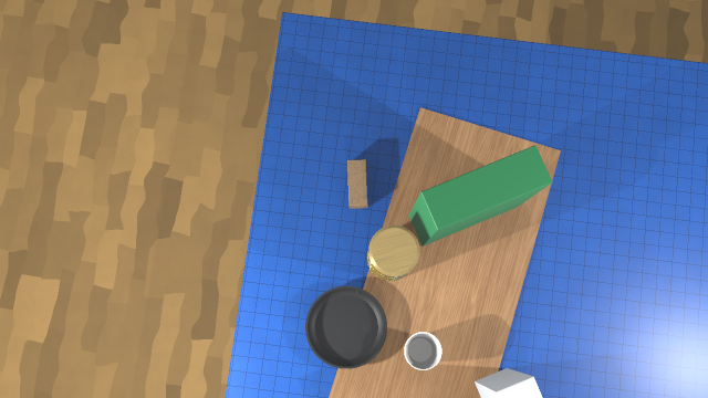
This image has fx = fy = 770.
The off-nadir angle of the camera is 9 deg.
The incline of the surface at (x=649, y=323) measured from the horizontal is 0 deg.
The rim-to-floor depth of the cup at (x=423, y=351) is 0.04 meters.
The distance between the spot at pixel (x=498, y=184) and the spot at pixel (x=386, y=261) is 0.18 meters.
